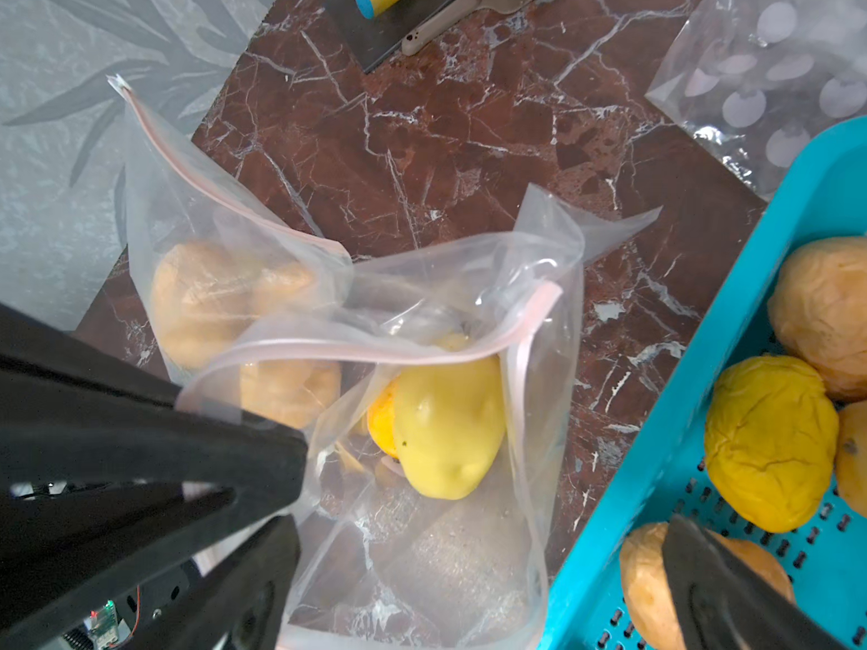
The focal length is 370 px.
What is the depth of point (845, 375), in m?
0.20
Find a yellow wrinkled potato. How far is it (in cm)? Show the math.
Location: (199, 292)
Edge pixels: (157, 340), (234, 263)
Span in the image = √((234 − 157)² + (340 − 263)²) = 109 px
Actual span ≈ 7.6 cm
Depth = focal length × actual span / span in the image = 370 × 7.6 / 109 = 25.8 cm
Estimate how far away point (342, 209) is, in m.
0.38
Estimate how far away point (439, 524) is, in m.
0.28
